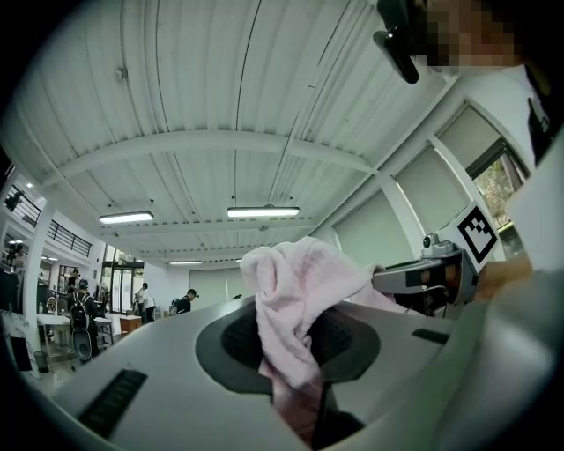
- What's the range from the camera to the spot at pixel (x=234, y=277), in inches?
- It's about 178.6 in away.
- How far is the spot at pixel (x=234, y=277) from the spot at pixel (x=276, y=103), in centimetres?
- Roughly 499.8 cm in a straight line.
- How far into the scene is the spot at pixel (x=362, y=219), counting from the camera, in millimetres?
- It's 2501 mm away.
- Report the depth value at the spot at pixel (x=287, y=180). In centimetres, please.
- 205.2 cm.
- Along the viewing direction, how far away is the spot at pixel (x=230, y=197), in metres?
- Depth: 2.154 m.
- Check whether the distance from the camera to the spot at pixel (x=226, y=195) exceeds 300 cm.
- No
